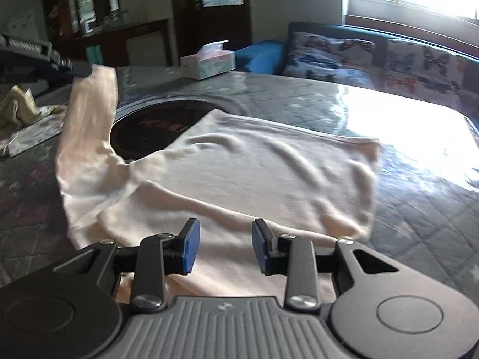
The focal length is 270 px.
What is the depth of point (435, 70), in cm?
126.8
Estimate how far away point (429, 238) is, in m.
0.20
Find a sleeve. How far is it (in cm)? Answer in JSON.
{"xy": [90, 124], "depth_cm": 28.9}
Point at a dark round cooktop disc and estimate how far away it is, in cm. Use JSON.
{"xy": [151, 131], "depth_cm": 44.1}
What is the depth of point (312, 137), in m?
0.37
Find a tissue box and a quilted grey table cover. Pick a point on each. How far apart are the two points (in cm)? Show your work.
Tissue box: pixel (207, 60), depth ≈ 64.2 cm
Quilted grey table cover: pixel (438, 198), depth ≈ 24.0 cm
Gap in the image plane ≈ 42.7 cm
Depth gap = 64.2 - 24.0 = 40.2 cm
Total distance = sqrt(gap in the image plane^2 + depth gap^2) = sqrt(42.7^2 + 40.2^2) = 58.6 cm
